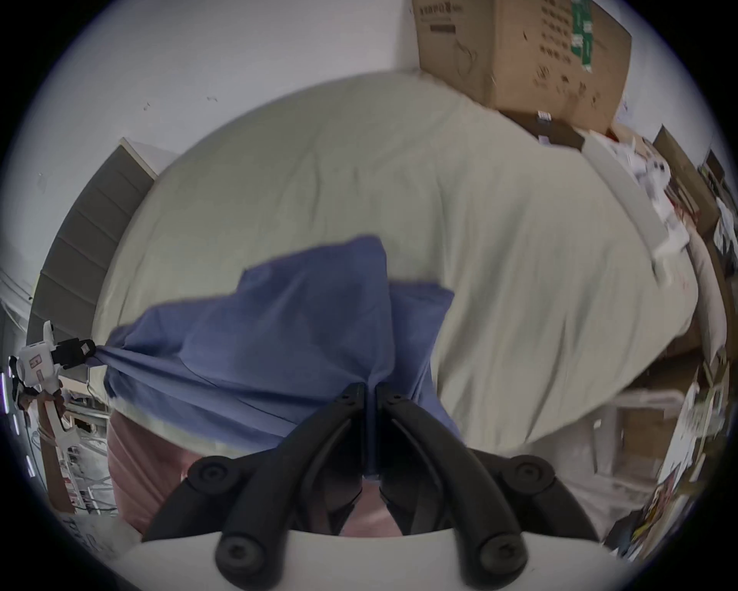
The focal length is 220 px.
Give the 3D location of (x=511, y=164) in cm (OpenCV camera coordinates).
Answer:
(21.9, -20.2, 24.8)

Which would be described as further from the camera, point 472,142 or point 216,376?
point 472,142

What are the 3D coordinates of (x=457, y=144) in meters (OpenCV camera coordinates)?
(0.142, -0.243, 0.278)

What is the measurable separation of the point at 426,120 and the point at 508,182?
0.219 m

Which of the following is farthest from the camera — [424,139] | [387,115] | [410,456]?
[387,115]

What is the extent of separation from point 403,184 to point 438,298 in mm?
163

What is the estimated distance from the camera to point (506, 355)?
0.162 m

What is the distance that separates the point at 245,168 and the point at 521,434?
599mm

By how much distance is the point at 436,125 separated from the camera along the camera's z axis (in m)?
0.310

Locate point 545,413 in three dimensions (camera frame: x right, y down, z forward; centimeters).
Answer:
(15.9, 10.5, 13.4)

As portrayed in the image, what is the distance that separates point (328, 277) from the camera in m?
0.210

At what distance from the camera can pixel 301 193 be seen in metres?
0.281

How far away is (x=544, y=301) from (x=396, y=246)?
0.163 metres

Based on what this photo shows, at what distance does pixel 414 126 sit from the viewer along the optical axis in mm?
314

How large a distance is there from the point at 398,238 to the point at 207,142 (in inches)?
38.32

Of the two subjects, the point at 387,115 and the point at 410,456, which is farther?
the point at 387,115

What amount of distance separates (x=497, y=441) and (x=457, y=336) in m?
0.104

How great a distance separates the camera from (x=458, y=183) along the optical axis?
242 mm

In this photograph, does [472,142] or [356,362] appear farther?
[472,142]

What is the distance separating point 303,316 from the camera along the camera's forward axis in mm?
199

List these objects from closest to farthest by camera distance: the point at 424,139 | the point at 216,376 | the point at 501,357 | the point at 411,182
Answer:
1. the point at 501,357
2. the point at 216,376
3. the point at 411,182
4. the point at 424,139

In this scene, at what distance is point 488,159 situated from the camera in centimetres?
25.6

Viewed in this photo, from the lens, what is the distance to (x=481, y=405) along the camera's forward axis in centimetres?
15.1
